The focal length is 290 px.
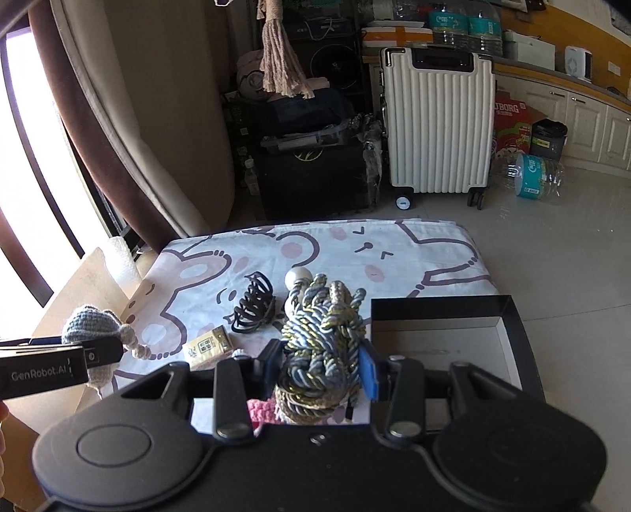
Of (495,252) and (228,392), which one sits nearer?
(228,392)

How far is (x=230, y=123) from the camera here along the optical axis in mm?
1066

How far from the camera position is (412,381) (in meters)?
0.077

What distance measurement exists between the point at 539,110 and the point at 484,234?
3.029 ft

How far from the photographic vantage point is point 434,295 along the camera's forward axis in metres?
0.449

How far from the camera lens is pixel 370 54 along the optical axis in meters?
0.990

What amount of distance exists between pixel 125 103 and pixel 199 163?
33.7cm

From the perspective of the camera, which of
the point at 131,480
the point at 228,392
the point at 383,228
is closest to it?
the point at 131,480

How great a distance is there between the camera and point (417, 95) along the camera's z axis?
709 mm

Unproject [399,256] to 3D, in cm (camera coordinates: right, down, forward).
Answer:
(14.4, -3.2, 53.1)

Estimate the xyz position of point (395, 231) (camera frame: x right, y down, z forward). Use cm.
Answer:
(14.9, -8.4, 57.8)

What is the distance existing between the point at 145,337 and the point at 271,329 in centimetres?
25.5

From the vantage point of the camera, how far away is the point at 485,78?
0.623 m

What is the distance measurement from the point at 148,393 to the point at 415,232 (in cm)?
56.5

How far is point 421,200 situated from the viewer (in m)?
0.986

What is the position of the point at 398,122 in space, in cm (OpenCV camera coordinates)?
(22.9, -45.5, 77.9)

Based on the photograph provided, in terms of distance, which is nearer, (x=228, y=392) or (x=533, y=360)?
(x=228, y=392)

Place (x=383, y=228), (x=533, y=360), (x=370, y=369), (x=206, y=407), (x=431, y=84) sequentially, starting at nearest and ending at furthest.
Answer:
(x=370, y=369), (x=533, y=360), (x=206, y=407), (x=383, y=228), (x=431, y=84)

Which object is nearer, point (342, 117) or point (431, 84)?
point (431, 84)

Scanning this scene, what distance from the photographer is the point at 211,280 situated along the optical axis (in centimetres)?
55.7

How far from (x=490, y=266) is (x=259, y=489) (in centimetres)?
82.7

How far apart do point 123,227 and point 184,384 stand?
34.23 inches

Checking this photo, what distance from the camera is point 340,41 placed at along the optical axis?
101.2 cm
